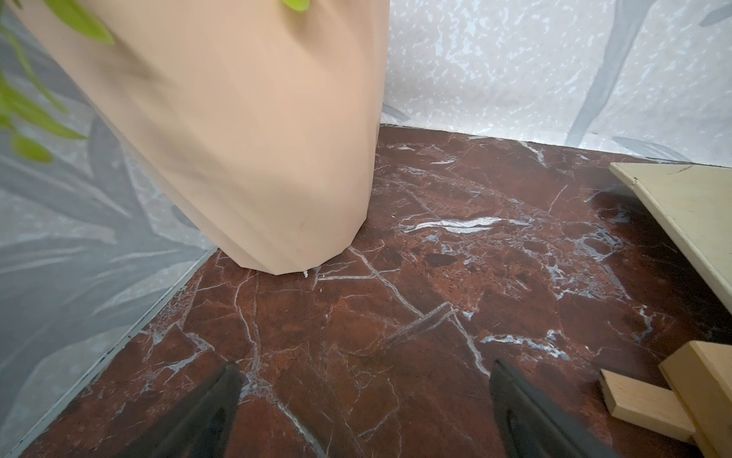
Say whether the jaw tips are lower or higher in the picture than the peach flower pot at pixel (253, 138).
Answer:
lower
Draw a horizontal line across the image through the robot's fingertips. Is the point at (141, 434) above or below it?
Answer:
below
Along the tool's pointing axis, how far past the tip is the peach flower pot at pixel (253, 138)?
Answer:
2.7 in
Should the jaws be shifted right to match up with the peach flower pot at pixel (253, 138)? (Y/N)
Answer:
N
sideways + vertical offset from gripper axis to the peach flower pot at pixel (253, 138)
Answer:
2.1 in to the left, 2.7 in up
